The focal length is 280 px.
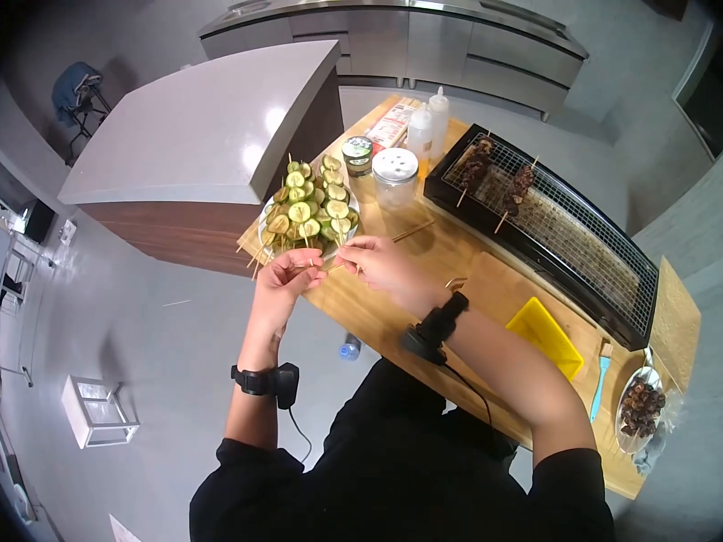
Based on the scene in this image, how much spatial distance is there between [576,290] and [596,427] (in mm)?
313

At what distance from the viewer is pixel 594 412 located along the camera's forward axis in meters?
0.36

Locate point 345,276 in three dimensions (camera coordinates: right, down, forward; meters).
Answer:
(-0.030, 0.010, 0.511)

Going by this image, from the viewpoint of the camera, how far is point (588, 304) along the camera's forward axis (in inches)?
16.54

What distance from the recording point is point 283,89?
1.66m

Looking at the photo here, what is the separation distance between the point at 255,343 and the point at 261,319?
0.04 metres

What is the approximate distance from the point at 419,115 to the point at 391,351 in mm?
428

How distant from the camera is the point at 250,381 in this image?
357mm

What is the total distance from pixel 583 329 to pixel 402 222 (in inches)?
17.31

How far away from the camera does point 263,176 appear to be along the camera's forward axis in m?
0.52

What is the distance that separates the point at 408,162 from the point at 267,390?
450 mm

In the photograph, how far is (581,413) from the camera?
0.22 m

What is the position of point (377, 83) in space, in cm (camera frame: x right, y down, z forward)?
(11.0, -148.0, 182.2)

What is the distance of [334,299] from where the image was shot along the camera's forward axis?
49.8cm

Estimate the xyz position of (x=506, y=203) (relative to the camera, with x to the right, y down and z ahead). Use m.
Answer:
(0.266, -0.128, 0.455)

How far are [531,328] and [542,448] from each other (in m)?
0.25

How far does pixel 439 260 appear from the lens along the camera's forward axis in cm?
50.7

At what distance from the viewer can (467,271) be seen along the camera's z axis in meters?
0.49
